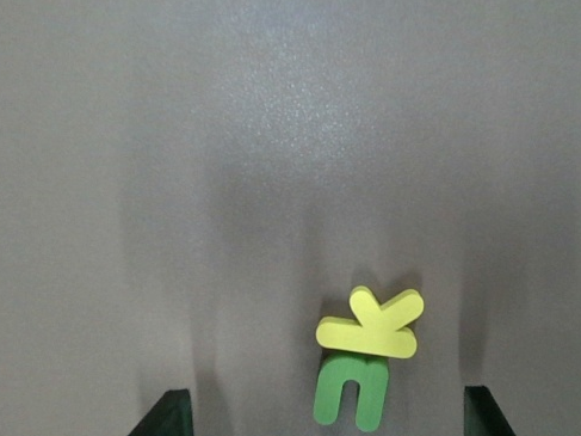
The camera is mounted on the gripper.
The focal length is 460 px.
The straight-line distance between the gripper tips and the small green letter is 22 mm.
